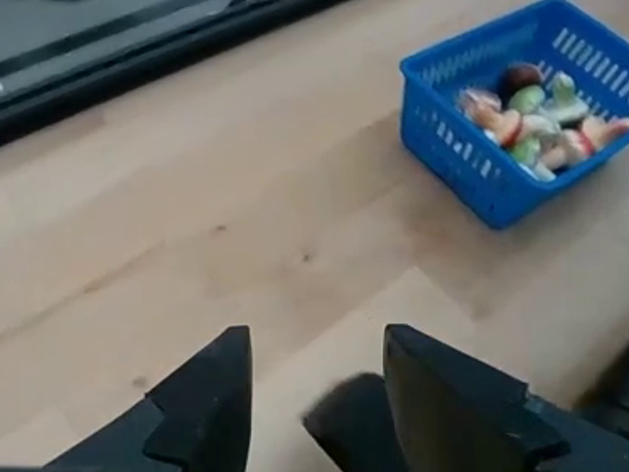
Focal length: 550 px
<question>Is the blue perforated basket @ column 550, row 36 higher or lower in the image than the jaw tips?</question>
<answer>higher</answer>
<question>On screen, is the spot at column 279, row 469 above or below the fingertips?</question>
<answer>below</answer>
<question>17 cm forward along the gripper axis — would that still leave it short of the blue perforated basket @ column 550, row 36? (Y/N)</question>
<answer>Y</answer>
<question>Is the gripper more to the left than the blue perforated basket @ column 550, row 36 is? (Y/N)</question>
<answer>Y</answer>
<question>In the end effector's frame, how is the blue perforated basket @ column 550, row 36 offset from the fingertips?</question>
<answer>right 18.7 cm, up 7.4 cm, forward 31.1 cm</answer>
